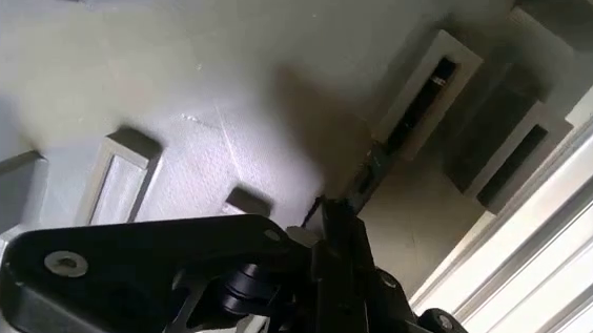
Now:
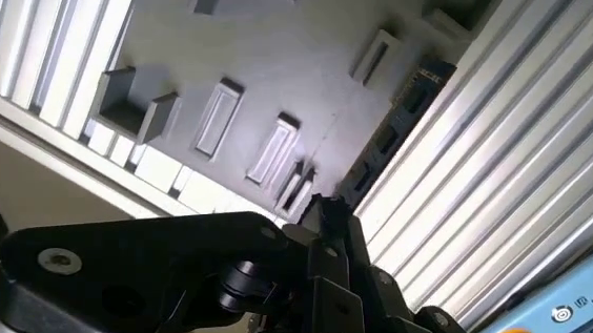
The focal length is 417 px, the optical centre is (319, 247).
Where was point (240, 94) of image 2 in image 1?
[152, 157]
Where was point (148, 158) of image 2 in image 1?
hidden
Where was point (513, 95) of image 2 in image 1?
out of view
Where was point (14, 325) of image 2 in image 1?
on the gripper
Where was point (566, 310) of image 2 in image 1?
out of view
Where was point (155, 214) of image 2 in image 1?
out of view
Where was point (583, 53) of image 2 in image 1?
out of view
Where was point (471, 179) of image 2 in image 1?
[575, 296]
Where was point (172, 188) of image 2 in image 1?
hidden
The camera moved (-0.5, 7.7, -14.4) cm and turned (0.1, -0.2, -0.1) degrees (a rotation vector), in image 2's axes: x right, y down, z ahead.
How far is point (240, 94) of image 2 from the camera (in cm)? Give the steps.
Same point in image 1: (152, 157)
Lens distortion: small
With the camera's turn undone = (152, 157) rotated by (-0.1, 0.2, 0.1) degrees = (154, 158)
Disparity in x = 154 - 240 = -86 px
Pixels from centre = 154 - 319 = -165 px
Depth = (focal length * move right - pixels from centre * move ahead) / disparity = (417 * (-0.5) - (-165) * (-14.4)) / (-86) = (-208.5 - 2376) / (-86) = -2584.5 / (-86) = 30.1 cm
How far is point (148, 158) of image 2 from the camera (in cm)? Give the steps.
Same point in image 1: hidden, so can't triangulate
Estimated depth ~ 33.3 cm
